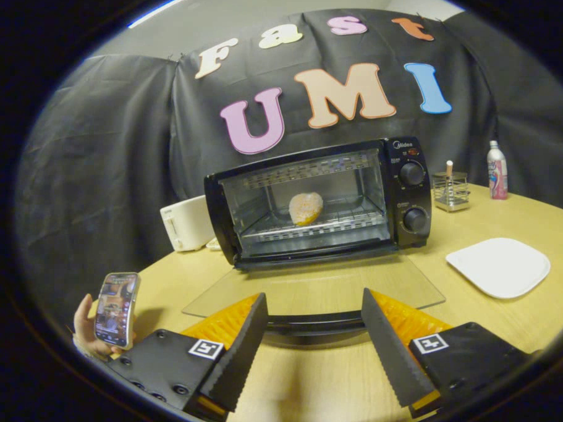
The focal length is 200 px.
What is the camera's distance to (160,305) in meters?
0.26

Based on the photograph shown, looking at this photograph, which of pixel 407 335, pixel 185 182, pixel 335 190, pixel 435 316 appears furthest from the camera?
pixel 185 182

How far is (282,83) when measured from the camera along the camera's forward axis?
67.5 cm

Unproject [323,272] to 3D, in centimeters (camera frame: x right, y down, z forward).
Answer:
(5.8, 10.2, 27.3)

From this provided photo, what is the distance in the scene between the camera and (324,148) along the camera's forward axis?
0.26m

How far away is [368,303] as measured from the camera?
119 millimetres

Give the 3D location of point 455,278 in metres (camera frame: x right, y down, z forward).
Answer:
(0.206, 0.094, 0.162)

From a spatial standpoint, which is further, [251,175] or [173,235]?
[173,235]

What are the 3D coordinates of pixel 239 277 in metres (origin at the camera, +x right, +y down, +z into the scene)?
(-0.073, 0.124, 0.313)

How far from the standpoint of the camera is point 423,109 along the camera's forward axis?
53.6cm

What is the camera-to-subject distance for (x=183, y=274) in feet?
1.27

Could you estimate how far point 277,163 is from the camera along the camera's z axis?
0.28 m

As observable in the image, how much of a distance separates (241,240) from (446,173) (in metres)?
0.47

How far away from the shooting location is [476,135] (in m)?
0.48

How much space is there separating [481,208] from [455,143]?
0.41m

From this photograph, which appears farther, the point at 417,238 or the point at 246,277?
the point at 246,277

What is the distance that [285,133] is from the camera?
0.73 m

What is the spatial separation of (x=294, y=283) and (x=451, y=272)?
21.4 cm

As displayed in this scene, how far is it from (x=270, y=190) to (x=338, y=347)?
1.394 ft

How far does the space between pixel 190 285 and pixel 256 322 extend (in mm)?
273

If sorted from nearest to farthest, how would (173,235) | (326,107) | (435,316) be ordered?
(435,316) < (173,235) < (326,107)

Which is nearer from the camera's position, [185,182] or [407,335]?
[407,335]

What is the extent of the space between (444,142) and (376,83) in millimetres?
378
